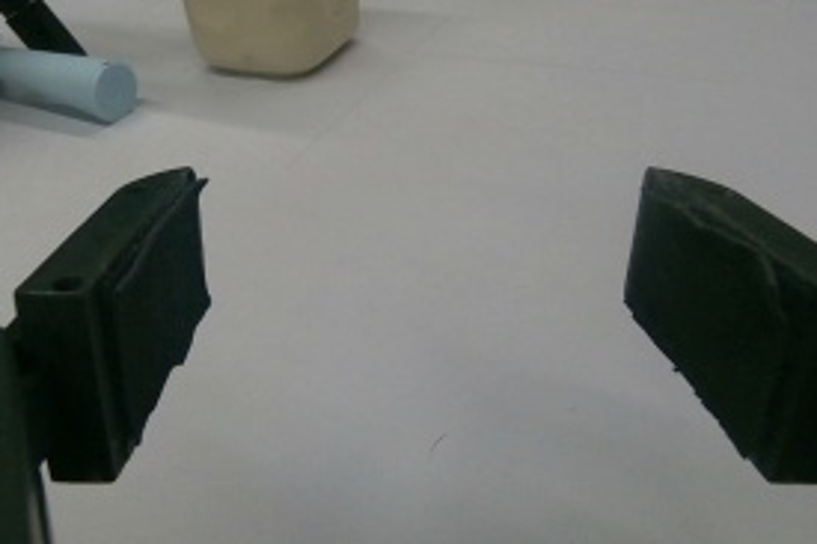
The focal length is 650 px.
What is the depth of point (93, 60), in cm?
32.9
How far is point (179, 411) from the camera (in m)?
0.174
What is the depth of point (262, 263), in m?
0.223
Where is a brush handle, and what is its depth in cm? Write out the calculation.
Pixel: (51, 81)
Edges: (46, 104), (56, 55)
Size in pixels = sqrt((56 - 46)^2 + (104 - 55)^2) = 50 px
Real size ≈ 2.7 cm
Depth = focal length * real size / size in pixels = 650 * 2.7 / 50 = 35.1 cm
